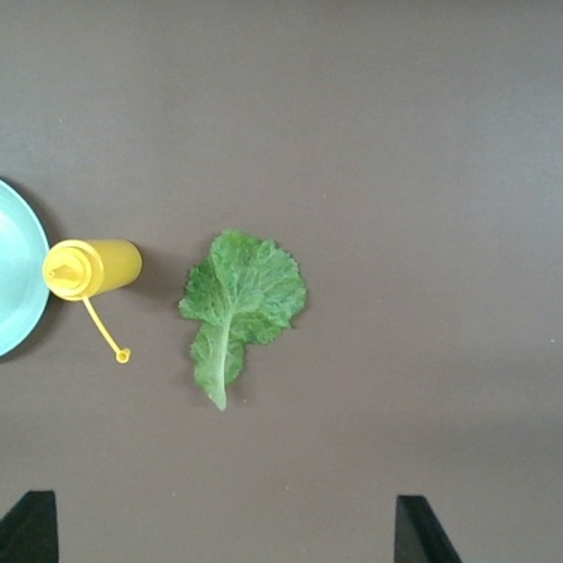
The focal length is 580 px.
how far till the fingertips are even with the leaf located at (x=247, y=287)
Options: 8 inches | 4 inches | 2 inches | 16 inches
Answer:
16 inches
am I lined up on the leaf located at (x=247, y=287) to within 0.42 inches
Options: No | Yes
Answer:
No
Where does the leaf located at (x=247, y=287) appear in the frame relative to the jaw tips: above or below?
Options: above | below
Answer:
above
